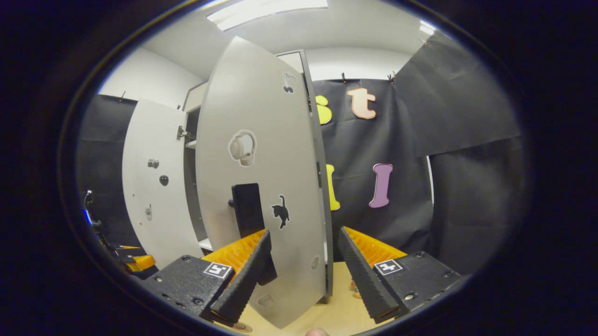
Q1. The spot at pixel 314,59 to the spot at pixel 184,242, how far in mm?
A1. around 1683 mm

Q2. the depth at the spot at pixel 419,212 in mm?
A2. around 704 mm

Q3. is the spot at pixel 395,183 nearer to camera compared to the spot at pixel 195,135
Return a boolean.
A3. false

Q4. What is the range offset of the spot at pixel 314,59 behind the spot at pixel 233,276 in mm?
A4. around 939 mm

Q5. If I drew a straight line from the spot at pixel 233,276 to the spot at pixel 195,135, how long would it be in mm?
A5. around 644 mm

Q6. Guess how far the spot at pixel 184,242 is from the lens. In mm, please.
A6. around 358 mm

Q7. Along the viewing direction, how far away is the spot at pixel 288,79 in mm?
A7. around 299 mm

